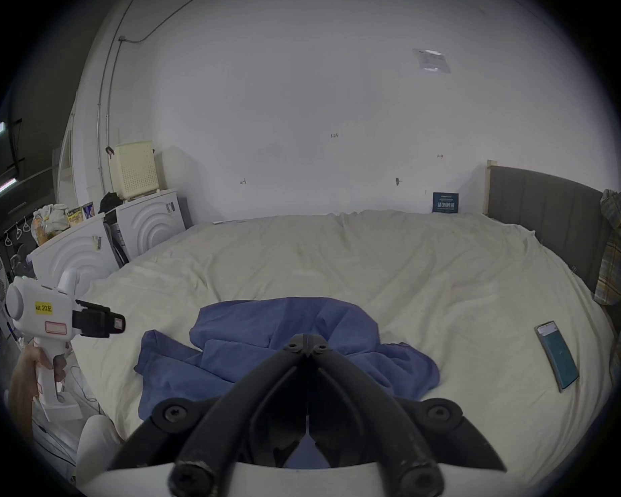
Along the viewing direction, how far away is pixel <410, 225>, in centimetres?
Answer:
around 73.4 centimetres
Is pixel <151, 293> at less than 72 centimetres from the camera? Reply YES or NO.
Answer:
YES
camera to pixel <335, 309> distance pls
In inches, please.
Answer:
around 12.3 inches
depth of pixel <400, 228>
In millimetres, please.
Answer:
around 709 millimetres
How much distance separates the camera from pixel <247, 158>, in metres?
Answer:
around 1.130 metres
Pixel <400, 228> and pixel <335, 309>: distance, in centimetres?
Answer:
around 54.1 centimetres
